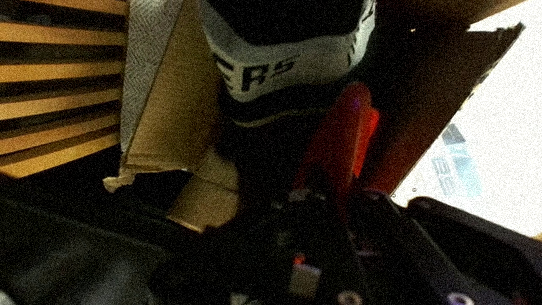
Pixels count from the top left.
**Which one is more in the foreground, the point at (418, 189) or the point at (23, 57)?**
The point at (418, 189)

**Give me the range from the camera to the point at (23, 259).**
868 mm

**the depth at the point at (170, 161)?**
325 mm

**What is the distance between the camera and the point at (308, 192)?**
133 mm

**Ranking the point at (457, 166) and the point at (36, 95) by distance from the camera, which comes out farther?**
The point at (36, 95)

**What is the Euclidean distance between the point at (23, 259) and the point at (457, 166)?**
1085 mm

